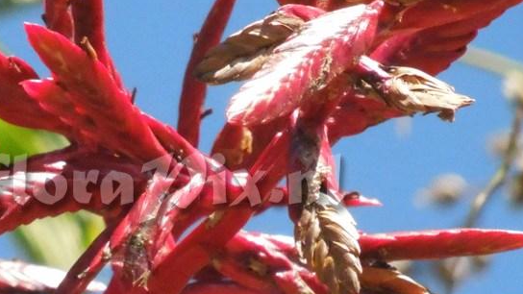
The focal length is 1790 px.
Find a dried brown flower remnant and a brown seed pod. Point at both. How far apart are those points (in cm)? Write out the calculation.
Dried brown flower remnant: at (248, 47), depth ≈ 65.5 cm
Brown seed pod: at (330, 245), depth ≈ 62.5 cm
Gap across the image ≈ 7.6 cm
Depth gap = 65.5 - 62.5 = 3.0 cm
Distance = √(gap across the image² + depth gap²) = √(7.6² + 3.0²) = 8.2 cm
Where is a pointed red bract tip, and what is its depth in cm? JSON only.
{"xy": [442, 244], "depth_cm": 72.1}
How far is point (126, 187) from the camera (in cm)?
70.8
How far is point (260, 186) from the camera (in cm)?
69.9
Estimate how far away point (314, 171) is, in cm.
65.0
